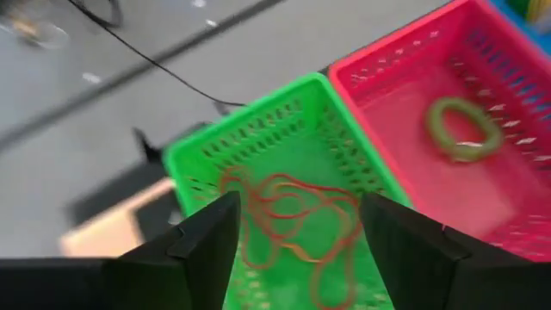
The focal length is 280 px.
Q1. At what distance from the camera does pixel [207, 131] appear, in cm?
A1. 17.7 centimeters

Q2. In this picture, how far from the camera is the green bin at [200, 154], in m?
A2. 0.188 meters

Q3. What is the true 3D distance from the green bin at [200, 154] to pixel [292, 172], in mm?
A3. 71 millimeters

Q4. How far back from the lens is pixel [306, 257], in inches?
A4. 7.8 inches

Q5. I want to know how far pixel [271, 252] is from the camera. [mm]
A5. 201 millimeters

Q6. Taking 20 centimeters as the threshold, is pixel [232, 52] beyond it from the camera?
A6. yes

